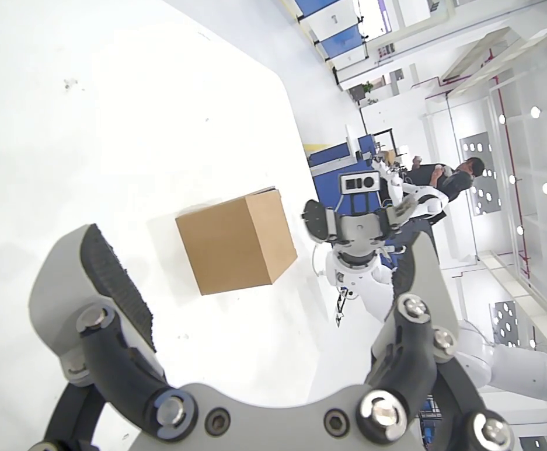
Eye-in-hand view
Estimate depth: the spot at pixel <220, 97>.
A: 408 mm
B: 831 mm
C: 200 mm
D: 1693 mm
A
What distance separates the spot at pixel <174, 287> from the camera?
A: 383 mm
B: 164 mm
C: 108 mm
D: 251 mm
D
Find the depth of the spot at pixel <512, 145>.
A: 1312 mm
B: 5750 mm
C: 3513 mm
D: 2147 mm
B
